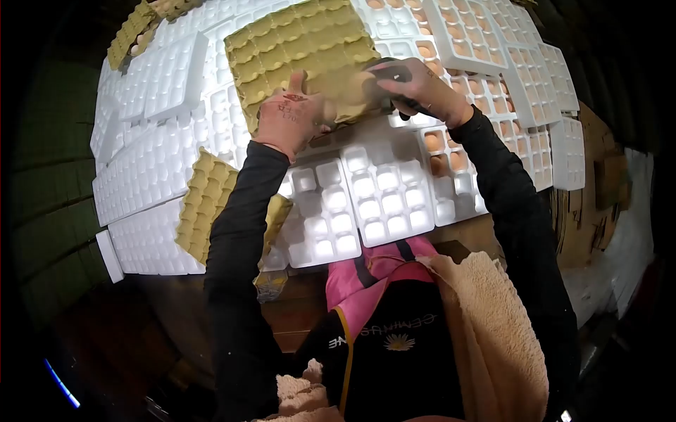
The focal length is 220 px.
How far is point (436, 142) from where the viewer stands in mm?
490

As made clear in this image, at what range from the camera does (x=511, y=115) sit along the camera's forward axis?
432mm

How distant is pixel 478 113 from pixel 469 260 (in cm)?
19.1

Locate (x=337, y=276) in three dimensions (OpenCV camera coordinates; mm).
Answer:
(-5, 190, 549)

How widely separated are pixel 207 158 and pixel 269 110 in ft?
0.97

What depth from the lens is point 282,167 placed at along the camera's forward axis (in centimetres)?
26.2

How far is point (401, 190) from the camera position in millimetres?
487

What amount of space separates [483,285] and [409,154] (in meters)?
0.34

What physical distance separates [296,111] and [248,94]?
0.549ft

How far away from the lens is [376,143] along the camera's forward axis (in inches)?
18.53

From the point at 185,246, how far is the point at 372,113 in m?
0.60

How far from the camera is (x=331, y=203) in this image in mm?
567

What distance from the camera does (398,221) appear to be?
56.3 centimetres

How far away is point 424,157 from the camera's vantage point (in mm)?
467

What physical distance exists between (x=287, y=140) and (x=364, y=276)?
13.31 inches

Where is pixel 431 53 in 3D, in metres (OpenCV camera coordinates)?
(0.249, -0.406, 0.435)

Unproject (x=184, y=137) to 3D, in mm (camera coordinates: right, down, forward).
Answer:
(-441, -191, 479)

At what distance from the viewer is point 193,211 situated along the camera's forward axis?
1.566ft
